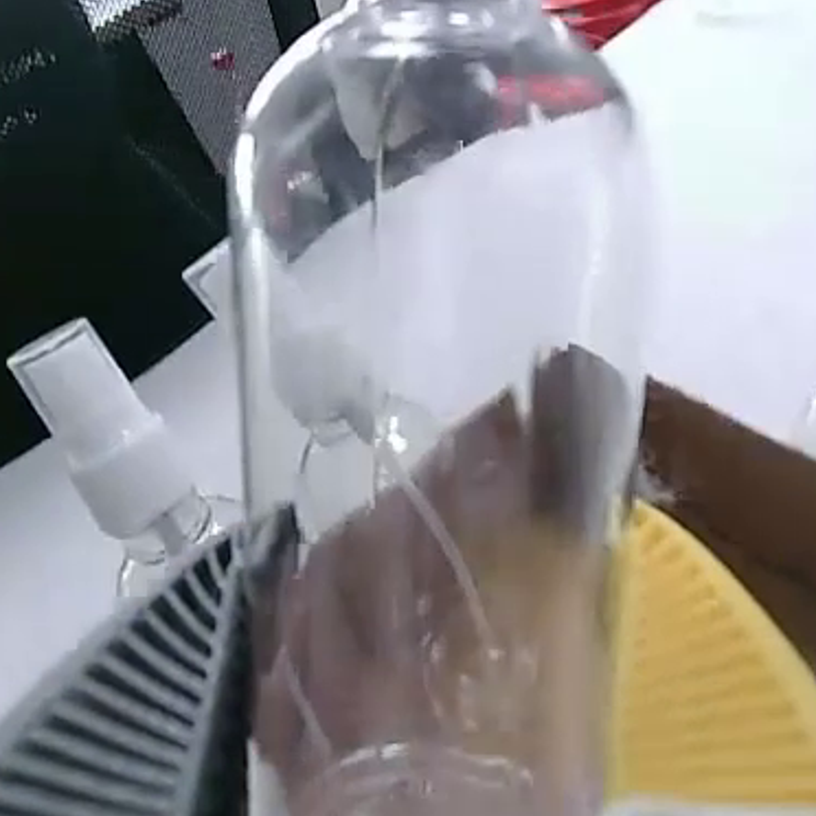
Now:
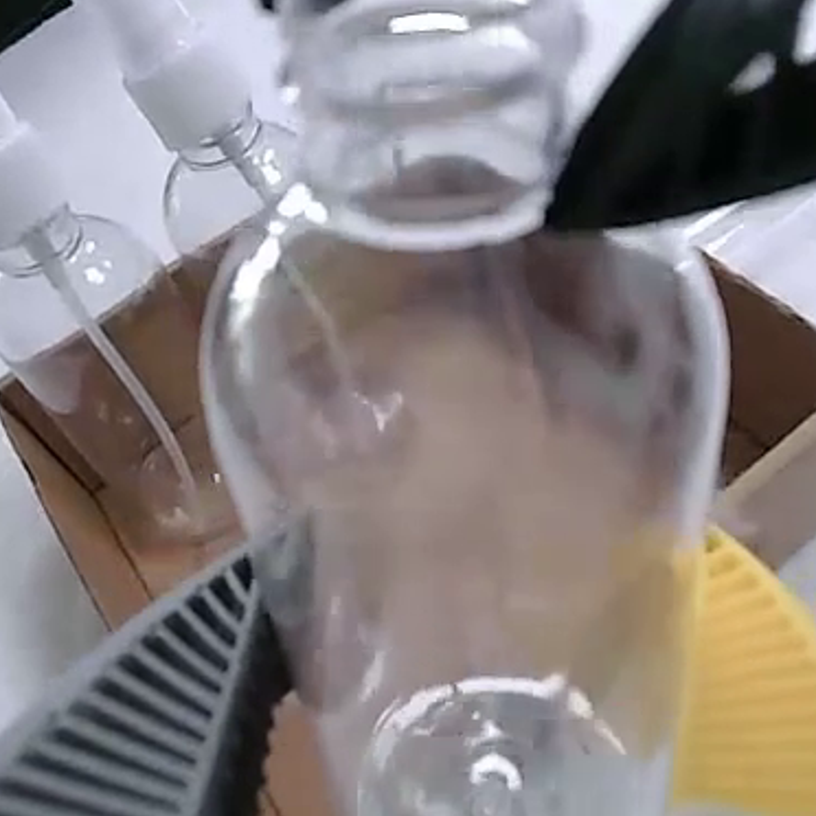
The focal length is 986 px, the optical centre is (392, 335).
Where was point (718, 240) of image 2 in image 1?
out of view
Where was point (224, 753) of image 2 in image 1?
on the gripper
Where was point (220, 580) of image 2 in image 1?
on the gripper
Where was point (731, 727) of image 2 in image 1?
on the gripper
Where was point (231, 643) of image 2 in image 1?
on the gripper
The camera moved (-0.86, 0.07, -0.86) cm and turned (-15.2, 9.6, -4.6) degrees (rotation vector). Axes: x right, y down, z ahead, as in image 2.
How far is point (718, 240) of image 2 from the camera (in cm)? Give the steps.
In image 1: out of view, so can't triangulate
Depth ≈ 31.6 cm
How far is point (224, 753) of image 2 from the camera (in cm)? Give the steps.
In image 1: it moves with the camera, so can't triangulate
Depth ≈ 8.9 cm
